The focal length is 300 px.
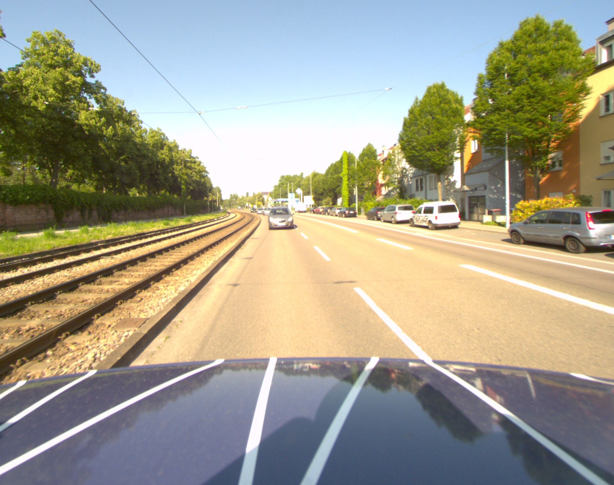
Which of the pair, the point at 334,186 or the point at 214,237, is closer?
the point at 214,237

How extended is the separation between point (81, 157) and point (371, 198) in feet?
124

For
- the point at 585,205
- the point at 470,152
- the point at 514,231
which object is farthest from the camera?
the point at 470,152

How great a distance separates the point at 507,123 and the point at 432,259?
13.3 meters

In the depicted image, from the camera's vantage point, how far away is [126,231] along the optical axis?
55.0ft

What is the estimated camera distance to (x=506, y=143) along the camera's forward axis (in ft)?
64.7

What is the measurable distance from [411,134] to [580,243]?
63.9ft

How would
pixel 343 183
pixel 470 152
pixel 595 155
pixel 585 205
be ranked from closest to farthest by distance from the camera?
pixel 585 205
pixel 595 155
pixel 470 152
pixel 343 183

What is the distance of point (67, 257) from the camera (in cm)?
956

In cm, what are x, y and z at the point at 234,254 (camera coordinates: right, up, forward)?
(-267, -40, 1081)

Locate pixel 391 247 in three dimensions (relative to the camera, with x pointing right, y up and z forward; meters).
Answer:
(3.12, -0.11, 12.00)

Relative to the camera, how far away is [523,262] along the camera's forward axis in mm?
9794

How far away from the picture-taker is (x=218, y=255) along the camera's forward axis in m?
10.8

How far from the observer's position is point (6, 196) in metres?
14.9

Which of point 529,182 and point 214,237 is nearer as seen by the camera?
point 214,237

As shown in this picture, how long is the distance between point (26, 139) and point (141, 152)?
66.3 feet

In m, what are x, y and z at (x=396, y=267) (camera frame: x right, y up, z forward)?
(2.27, -0.60, 8.34)

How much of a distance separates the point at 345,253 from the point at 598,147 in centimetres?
1806

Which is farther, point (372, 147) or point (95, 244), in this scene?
point (372, 147)

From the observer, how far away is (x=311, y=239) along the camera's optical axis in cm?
1517

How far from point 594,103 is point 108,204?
3583cm

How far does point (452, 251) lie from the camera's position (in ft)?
37.7

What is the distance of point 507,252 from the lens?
1218 centimetres
